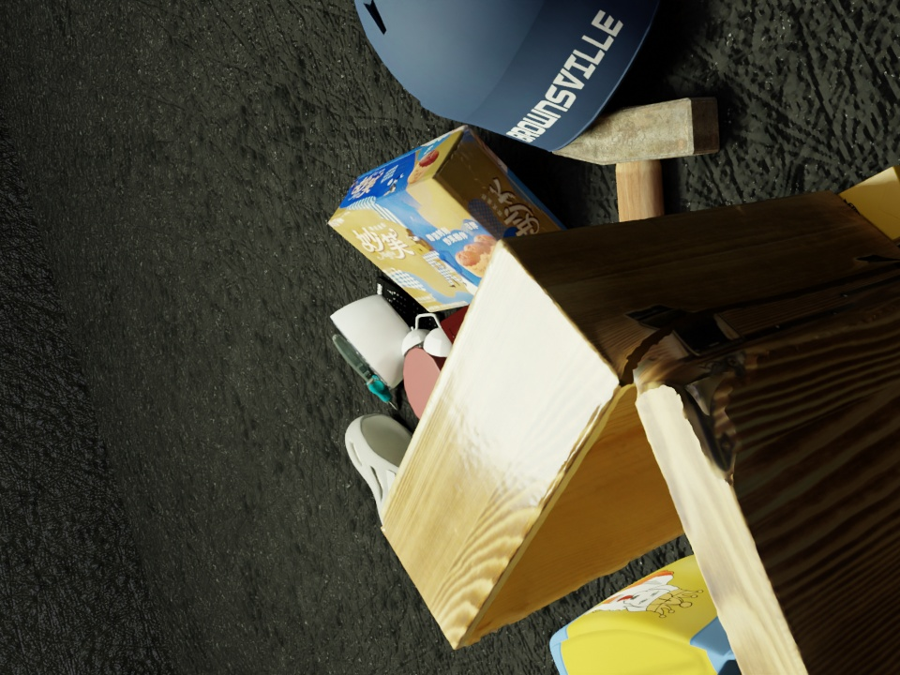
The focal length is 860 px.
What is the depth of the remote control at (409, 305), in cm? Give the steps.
Opposite edges: (376, 283), (438, 325)
Physical size across the line of sight ≈ 9.3 cm
Size in pixels = √((438 − 376)² + (325 − 283)²) = 75 px
Distance = focal length × physical size / size in pixels = 860 × 9.3 / 75 = 106.6 cm
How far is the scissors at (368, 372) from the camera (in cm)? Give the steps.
Opposite edges: (332, 335), (396, 408)
Physical size across the line of sight ≈ 12.2 cm
Size in pixels = √((396 − 332)² + (408 − 335)²) = 97 px
Distance = focal length × physical size / size in pixels = 860 × 12.2 / 97 = 108.2 cm
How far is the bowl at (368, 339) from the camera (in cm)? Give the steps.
Opposite edges: (337, 310), (400, 383)
Physical size across the line of sight ≈ 11.6 cm
Size in pixels = √((400 − 337)² + (383 − 310)²) = 96 px
Distance = focal length × physical size / size in pixels = 860 × 11.6 / 96 = 103.9 cm
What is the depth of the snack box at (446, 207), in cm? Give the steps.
Opposite edges: (360, 175), (473, 296)
Physical size across the line of sight ≈ 16.3 cm
Size in pixels = √((473 − 360)² + (296 − 175)²) = 166 px
Distance = focal length × physical size / size in pixels = 860 × 16.3 / 166 = 84.4 cm
